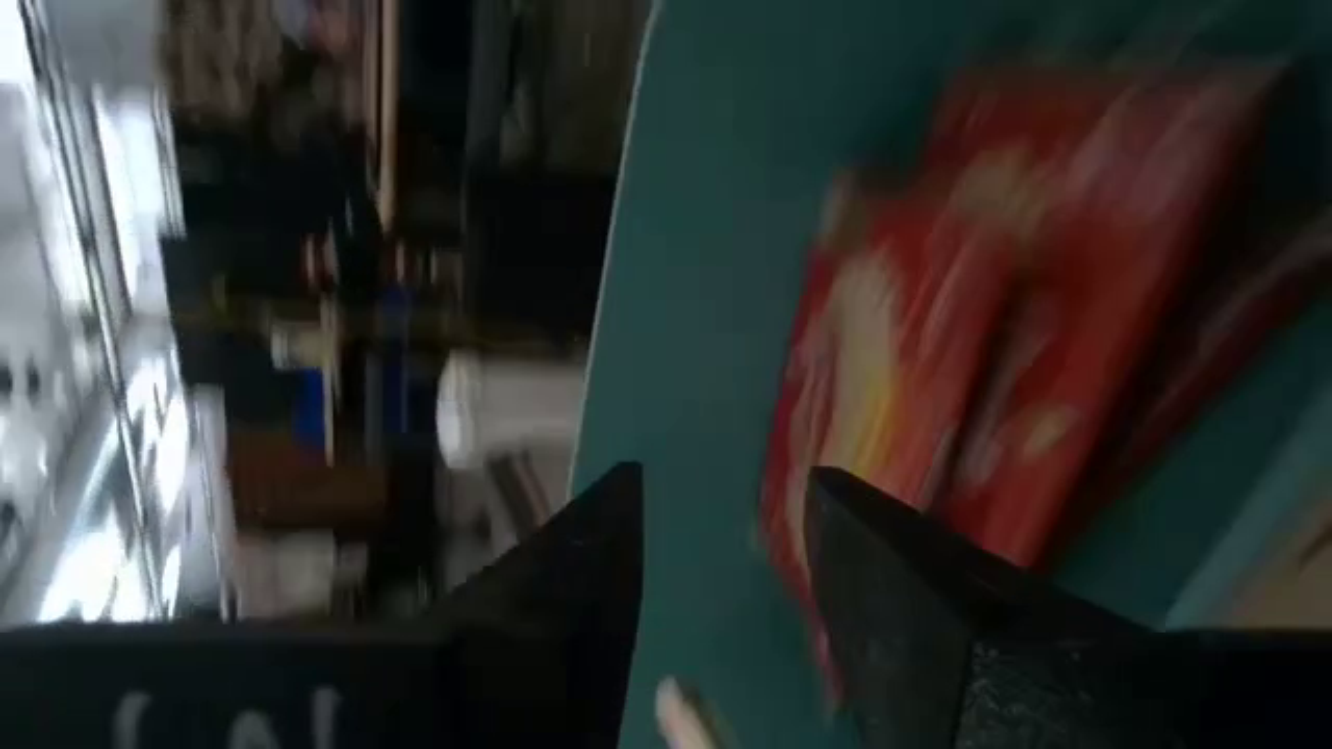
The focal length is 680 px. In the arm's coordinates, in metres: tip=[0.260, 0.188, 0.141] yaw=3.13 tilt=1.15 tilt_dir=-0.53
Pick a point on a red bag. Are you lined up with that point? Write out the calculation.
Red bag: pixel (979, 313)
Going straight down, the gripper lands at: (1189, 482)
Gap right in the picture ≈ -0.031 m
Gap up in the picture ≈ 0.047 m
Picture right, in the arm's axes = (cos(yaw), sin(yaw)) = (cos(3.13), sin(3.13)) = (-1.000, 0.012)
Picture up, in the arm's axes = (-sin(yaw), cos(yaw)) = (-0.012, -1.000)
Move = gap right × picture right + gap up × picture up = -0.031 × (-1.000, 0.012) + 0.047 × (-0.012, -1.000) = (0.030, -0.047) m
Target = tip + move = (0.260, 0.188) + (0.030, -0.047) = (0.290, 0.141) m
Length of the move = √(0.030² + (-0.047)²) = 0.056 m
Lined up (within 0.02 m)? 0.056 ≥ 0.02, so no
